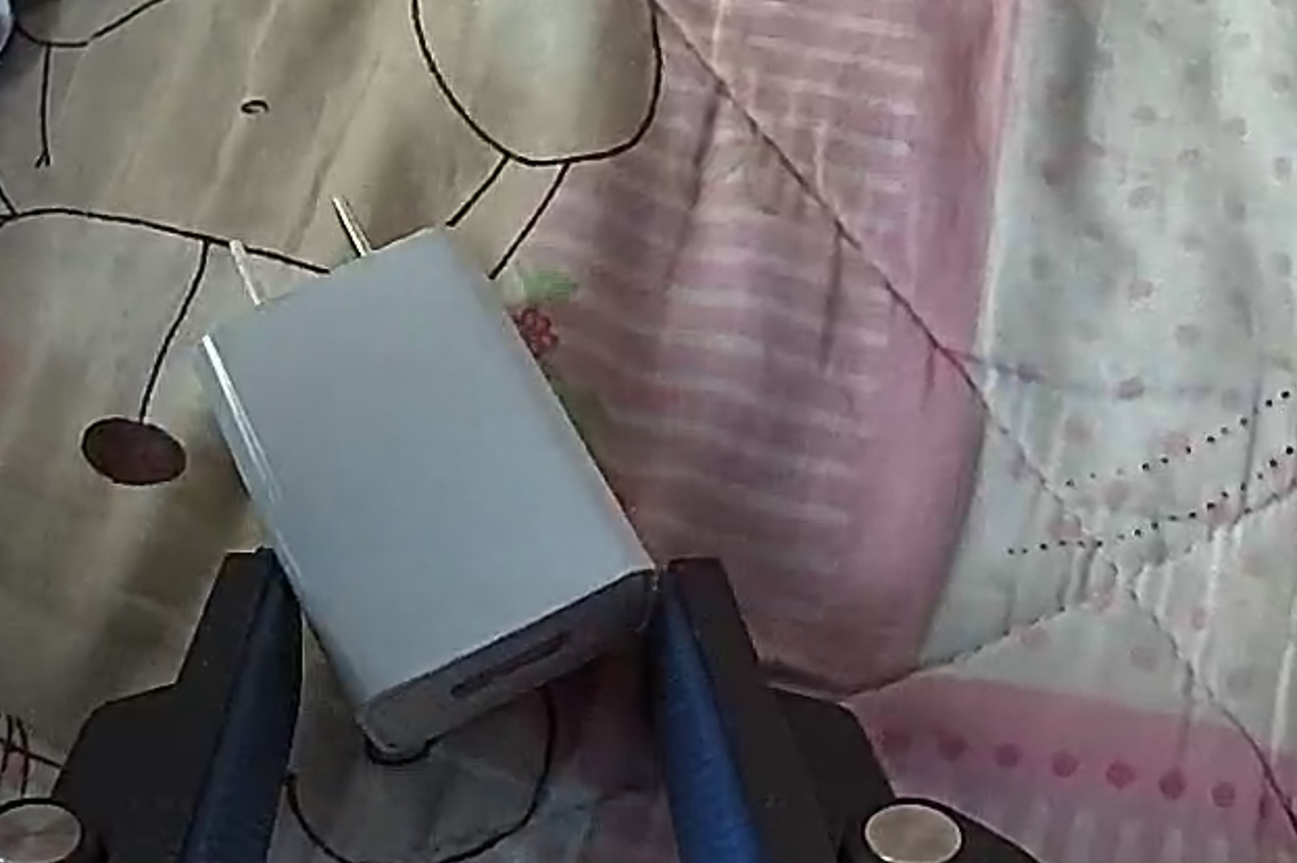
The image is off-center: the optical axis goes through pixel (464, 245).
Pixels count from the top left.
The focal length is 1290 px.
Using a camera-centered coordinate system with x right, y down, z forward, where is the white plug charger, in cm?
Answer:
[-0.5, 2.2, 11.7]
